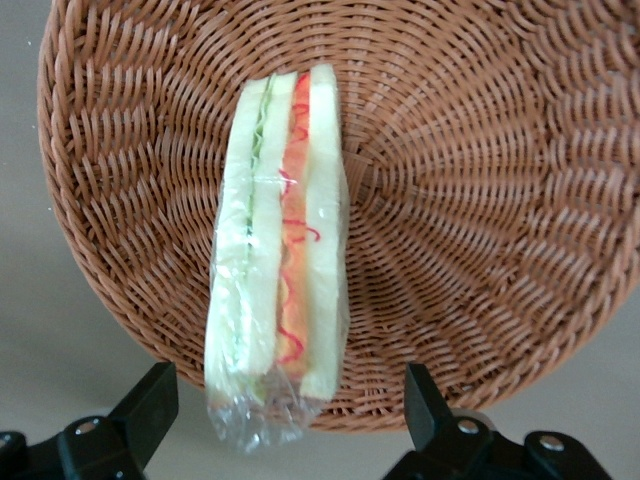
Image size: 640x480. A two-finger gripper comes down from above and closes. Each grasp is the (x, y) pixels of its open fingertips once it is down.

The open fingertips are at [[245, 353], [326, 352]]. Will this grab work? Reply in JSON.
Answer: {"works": false, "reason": "too_narrow"}

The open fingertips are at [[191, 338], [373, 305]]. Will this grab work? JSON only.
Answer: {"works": true}

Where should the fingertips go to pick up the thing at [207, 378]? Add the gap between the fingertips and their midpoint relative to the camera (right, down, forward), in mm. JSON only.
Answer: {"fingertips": [[189, 305], [375, 329]], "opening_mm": 77, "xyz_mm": [-17, 29, 157]}

